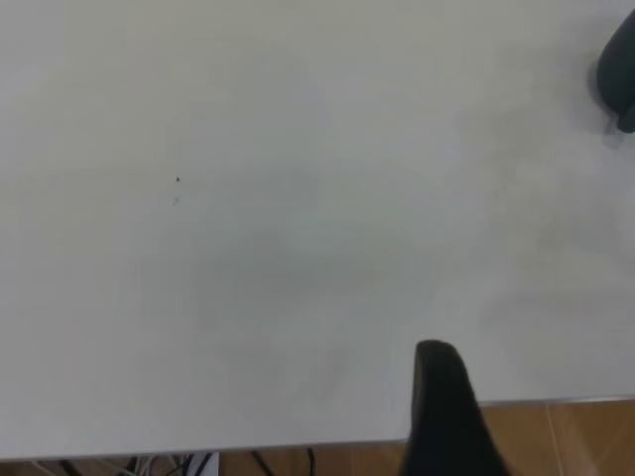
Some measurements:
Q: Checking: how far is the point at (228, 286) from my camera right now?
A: approx. 50.7 cm
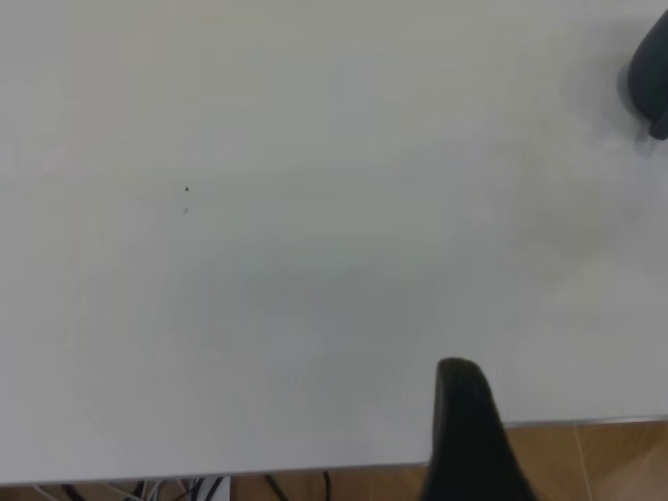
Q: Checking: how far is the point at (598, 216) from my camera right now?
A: approx. 54.3 cm
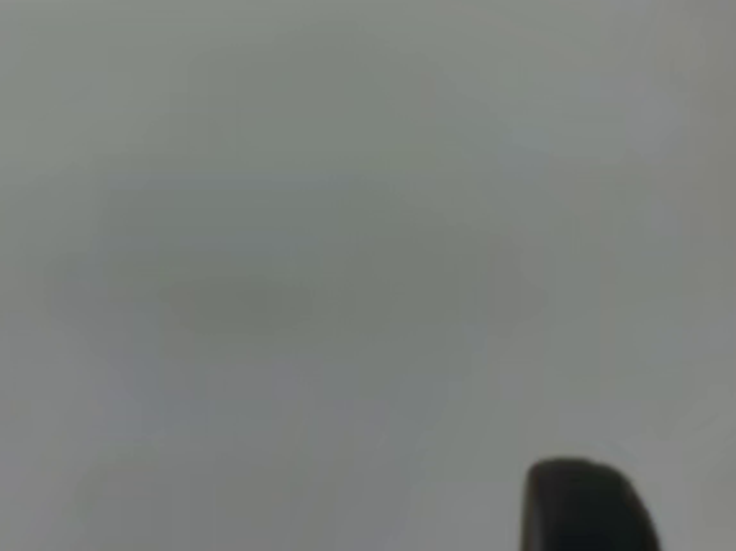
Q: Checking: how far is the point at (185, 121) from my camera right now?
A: approx. 53.5 cm
